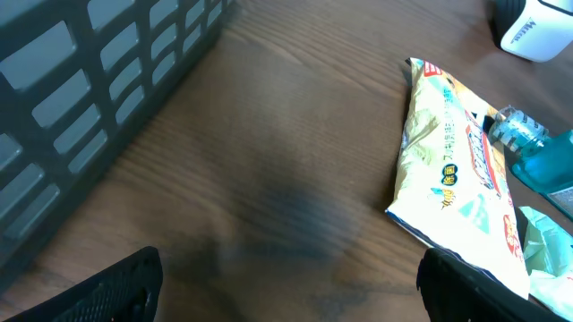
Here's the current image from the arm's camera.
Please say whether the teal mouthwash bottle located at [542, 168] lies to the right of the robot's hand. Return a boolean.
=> True
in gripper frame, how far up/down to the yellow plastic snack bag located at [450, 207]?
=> Down 45mm
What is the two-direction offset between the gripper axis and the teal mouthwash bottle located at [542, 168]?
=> Right 242mm / down 54mm
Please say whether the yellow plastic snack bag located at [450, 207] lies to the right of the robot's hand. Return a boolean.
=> True
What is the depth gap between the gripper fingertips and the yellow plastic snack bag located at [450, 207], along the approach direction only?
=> 96mm
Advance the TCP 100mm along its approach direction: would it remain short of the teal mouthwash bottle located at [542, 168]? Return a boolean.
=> True
